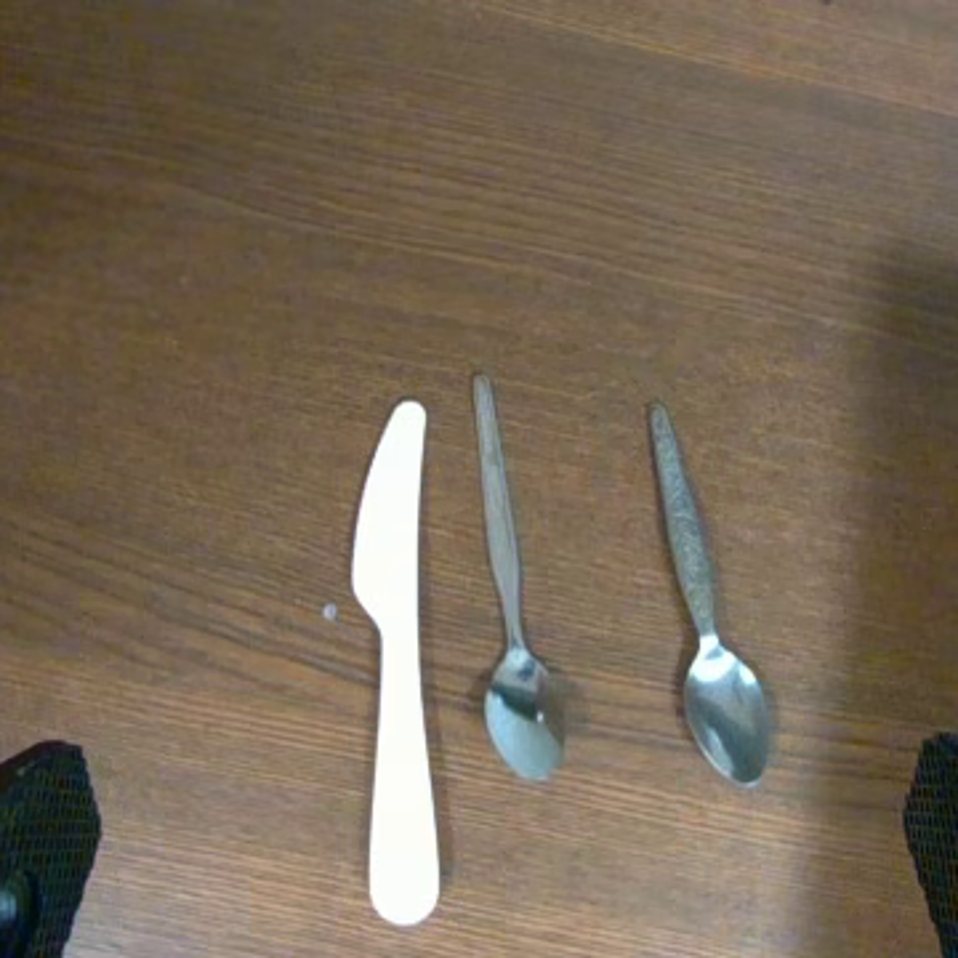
Question: How far ahead, along the approach direction, is the white knife from the gripper fingers? [millimetres]
Answer: Approximately 193 mm

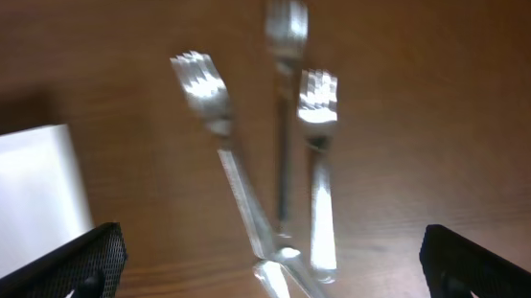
Question: How far ahead, along the approach direction, is the metal fork near column 286, row 12 from the gripper fingers? [millimetres]
Answer: Approximately 214 mm

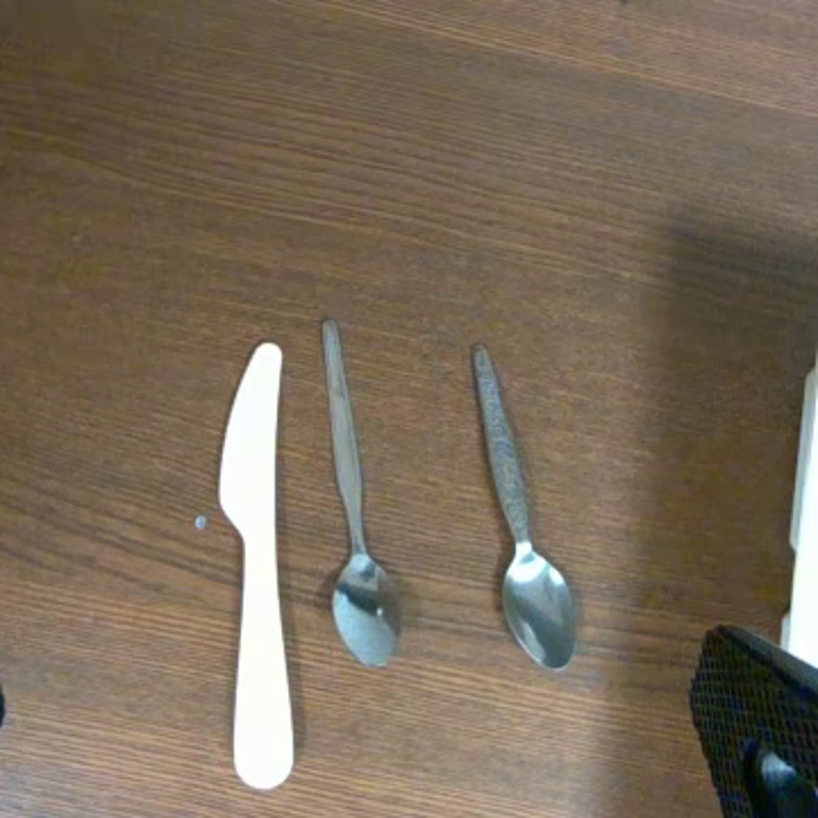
Question: How far ahead, along the approach direction, is the steel spoon near column 539, row 603 from the gripper fingers? [millimetres]
Answer: Approximately 163 mm

